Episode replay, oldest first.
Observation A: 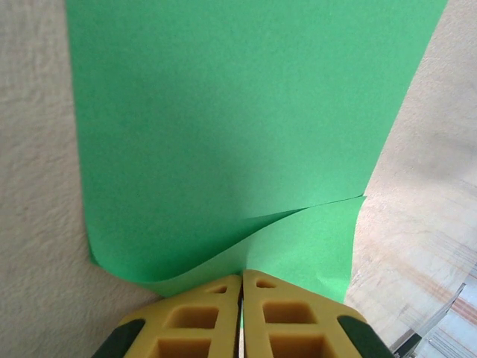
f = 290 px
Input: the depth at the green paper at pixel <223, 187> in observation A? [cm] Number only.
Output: 7
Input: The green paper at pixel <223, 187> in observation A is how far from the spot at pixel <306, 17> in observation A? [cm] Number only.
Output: 4
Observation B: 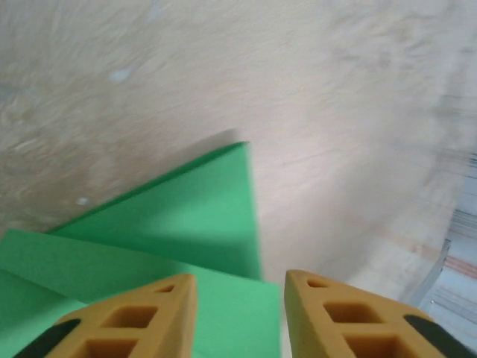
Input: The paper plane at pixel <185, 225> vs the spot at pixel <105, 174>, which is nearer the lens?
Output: spot at pixel <105, 174>
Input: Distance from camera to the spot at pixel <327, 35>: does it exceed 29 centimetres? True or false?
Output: false
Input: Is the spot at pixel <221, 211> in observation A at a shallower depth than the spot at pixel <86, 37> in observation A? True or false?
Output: false
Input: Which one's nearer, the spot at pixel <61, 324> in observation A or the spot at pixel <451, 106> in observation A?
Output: spot at pixel <61, 324> in observation A
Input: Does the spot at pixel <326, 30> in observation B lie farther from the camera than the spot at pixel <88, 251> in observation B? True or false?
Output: true
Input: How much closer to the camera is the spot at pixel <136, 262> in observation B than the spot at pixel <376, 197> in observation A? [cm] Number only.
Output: 4
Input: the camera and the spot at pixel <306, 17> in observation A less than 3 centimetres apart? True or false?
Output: false
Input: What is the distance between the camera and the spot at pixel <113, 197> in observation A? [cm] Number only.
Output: 6
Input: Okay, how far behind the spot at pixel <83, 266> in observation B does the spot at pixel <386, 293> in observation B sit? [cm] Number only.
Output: 28
